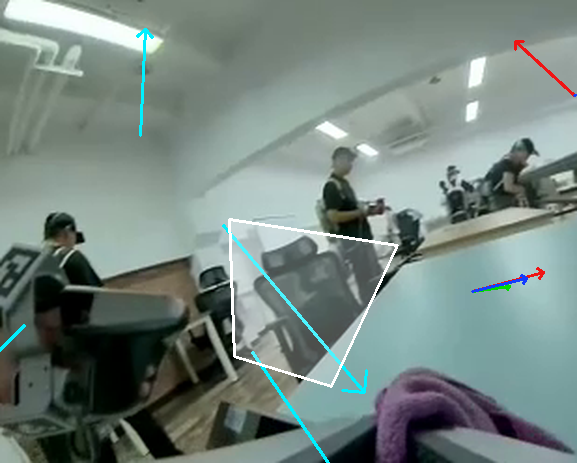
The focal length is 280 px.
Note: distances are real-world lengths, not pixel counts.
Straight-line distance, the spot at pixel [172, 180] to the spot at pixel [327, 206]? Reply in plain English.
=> Straight-line distance, the spot at pixel [172, 180] to the spot at pixel [327, 206]: 7.6 ft.
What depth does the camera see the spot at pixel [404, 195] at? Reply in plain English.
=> Measured from the camera, the spot at pixel [404, 195] is 19.4 ft away.
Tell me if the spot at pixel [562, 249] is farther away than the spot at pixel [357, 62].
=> No.
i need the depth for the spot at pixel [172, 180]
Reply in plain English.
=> Looking through the camera, the spot at pixel [172, 180] is about 12.4 ft away.
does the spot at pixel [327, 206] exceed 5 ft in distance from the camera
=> Yes.
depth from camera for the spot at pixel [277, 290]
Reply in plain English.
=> Measured from the camera, the spot at pixel [277, 290] is 5.1 ft away.
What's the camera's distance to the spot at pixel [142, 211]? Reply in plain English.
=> The spot at pixel [142, 211] sits 11.0 ft from the camera.
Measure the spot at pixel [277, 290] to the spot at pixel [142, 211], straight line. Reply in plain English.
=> The distance separating the spot at pixel [277, 290] and the spot at pixel [142, 211] is roughly 8.1 ft.
